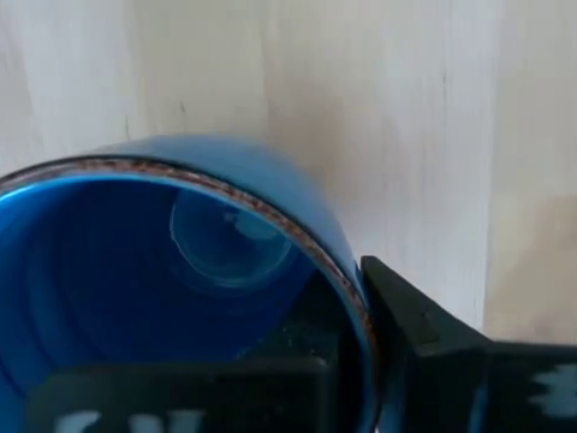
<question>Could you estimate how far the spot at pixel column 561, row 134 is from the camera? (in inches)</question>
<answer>6.1</answer>
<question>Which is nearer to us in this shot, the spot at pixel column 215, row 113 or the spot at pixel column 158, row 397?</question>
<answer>spot at pixel column 158, row 397</answer>
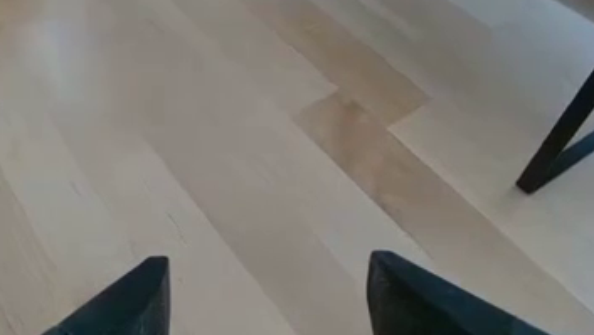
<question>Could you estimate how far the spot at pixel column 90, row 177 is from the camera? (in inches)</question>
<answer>13.7</answer>
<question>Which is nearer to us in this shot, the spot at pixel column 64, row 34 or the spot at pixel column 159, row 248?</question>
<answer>spot at pixel column 159, row 248</answer>
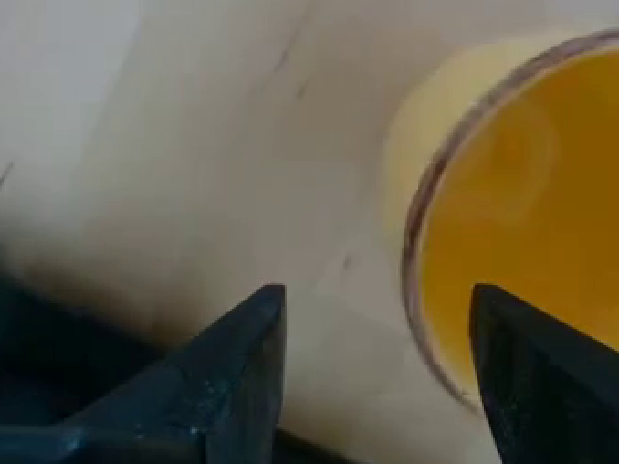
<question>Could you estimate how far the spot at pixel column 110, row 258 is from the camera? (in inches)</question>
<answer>8.6</answer>
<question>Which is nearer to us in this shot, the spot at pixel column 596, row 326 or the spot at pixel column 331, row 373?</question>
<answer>spot at pixel column 596, row 326</answer>
